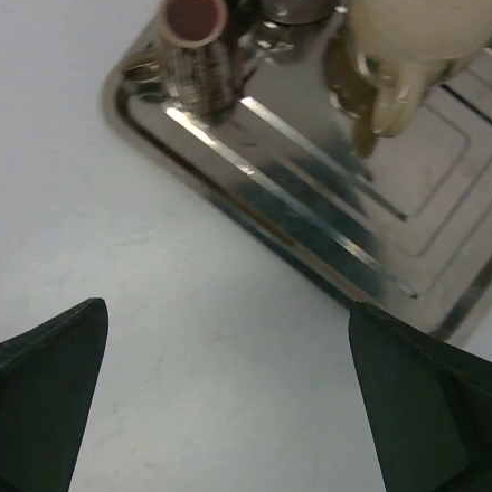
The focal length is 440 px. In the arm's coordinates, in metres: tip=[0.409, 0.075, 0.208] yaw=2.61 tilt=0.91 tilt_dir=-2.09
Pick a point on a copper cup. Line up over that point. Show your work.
Copper cup: at (197, 37)
Going straight down, the gripper lands at: (237, 287)
Error right in the image ≈ -0.024 m
Error up in the image ≈ 0.154 m
Image right, in the arm's axes = (cos(yaw), sin(yaw)) = (cos(2.61), sin(2.61)) = (-0.862, 0.507)
Image up, in the arm's axes = (-sin(yaw), cos(yaw)) = (-0.507, -0.862)
Move = error right × image right + error up × image up = -0.024 × (-0.862, 0.507) + 0.154 × (-0.507, -0.862) = (-0.057, -0.145) m
Target = tip + move = (0.409, 0.075) + (-0.057, -0.145) = (0.352, -0.070) m
Distance to move = √((-0.057)² + (-0.145)²) = 0.156 m
Lined up already (within 0.02 m)? 0.156 ≥ 0.02, so no
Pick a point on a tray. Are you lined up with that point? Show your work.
Tray: at (463, 177)
Going straight down, the gripper lands at: (237, 287)
Error right in the image ≈ 0.181 m
Error up in the image ≈ 0.088 m
Image right, in the arm's axes = (cos(yaw), sin(yaw)) = (cos(2.61), sin(2.61)) = (-0.862, 0.507)
Image up, in the arm's axes = (-sin(yaw), cos(yaw)) = (-0.507, -0.862)
Move = error right × image right + error up × image up = 0.181 × (-0.862, 0.507) + 0.088 × (-0.507, -0.862) = (-0.201, 0.016) m
Target = tip + move = (0.409, 0.075) + (-0.201, 0.016) = (0.208, 0.091) m
Distance to move = √((-0.201)² + 0.016²) = 0.202 m
Lined up (within 0.02 m)? 0.202 ≥ 0.02, so no
